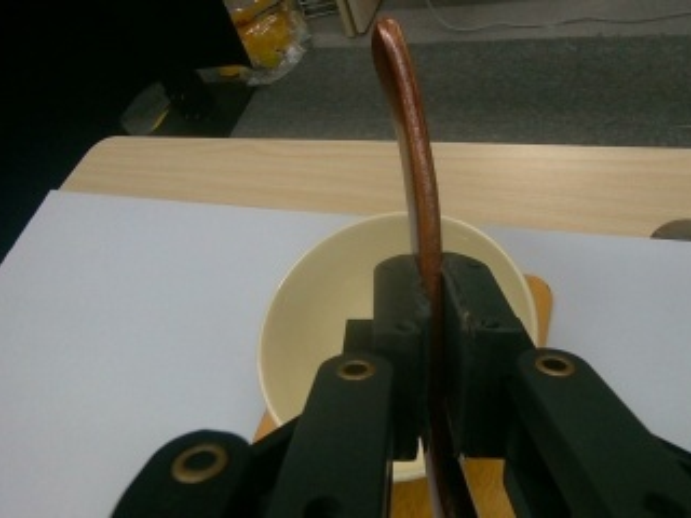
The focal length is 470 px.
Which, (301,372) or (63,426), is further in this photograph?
(63,426)

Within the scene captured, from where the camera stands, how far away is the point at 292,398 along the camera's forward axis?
0.688 feet

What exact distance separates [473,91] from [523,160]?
3.559ft

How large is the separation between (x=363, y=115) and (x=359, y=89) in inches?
4.99

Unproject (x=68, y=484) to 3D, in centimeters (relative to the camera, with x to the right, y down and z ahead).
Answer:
(-16.1, 13.1, 28.5)

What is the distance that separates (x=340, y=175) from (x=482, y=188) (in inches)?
4.57

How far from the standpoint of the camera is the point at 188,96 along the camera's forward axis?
151.4 centimetres

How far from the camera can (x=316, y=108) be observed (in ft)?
4.777

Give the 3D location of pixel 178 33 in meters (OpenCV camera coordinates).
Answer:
(-0.479, -0.651, 1.388)

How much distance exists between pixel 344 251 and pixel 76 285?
0.247m

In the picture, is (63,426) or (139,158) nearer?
(63,426)

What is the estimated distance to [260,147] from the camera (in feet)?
1.423

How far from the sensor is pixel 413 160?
9.3 centimetres

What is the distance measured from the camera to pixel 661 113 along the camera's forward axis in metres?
1.087

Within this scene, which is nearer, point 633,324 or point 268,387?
point 268,387

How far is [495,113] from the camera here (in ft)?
4.094

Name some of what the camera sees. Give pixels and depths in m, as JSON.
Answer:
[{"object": "thin brown wooden spoon", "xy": [413, 152], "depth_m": 0.093}, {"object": "bowl", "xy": [327, 301], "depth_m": 0.243}]

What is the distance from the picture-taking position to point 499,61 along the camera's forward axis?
135.5 centimetres
